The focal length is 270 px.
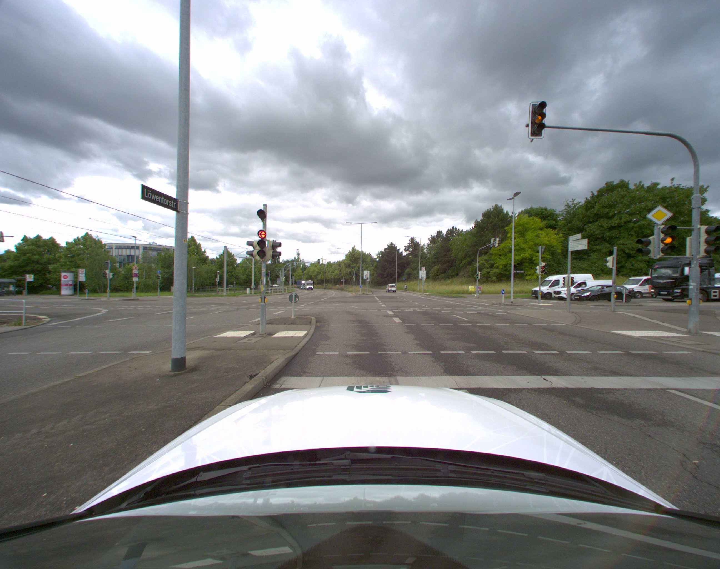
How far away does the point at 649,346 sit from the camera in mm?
6397

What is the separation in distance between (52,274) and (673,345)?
82265mm

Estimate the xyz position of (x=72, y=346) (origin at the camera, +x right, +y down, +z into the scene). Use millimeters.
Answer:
(-7451, 1600, 6854)

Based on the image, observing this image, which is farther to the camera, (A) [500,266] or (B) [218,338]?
(A) [500,266]

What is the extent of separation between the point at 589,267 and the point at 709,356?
47371mm

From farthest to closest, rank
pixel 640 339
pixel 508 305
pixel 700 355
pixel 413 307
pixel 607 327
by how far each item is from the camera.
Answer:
pixel 508 305, pixel 413 307, pixel 607 327, pixel 640 339, pixel 700 355

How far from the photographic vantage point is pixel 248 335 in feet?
26.2

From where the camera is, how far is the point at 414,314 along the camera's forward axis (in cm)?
1353

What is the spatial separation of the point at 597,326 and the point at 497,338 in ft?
15.7

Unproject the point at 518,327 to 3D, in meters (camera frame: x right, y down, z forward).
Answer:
(5.19, 1.51, 9.14)

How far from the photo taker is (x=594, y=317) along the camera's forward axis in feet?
37.5

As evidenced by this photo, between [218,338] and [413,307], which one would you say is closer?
[218,338]

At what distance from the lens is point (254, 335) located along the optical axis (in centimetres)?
798

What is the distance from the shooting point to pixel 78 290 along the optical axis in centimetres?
5304

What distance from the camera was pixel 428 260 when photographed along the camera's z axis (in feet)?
261

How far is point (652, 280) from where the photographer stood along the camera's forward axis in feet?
77.1

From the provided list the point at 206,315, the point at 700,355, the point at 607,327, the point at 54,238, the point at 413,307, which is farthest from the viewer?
the point at 54,238

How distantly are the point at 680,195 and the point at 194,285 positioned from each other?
8127 centimetres

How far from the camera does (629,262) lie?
41.0m

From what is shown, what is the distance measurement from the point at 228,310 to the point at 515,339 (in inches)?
620

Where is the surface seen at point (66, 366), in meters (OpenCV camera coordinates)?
(-5.73, 1.58, 5.17)

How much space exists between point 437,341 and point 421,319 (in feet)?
14.4

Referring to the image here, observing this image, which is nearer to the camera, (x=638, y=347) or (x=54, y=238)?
(x=638, y=347)
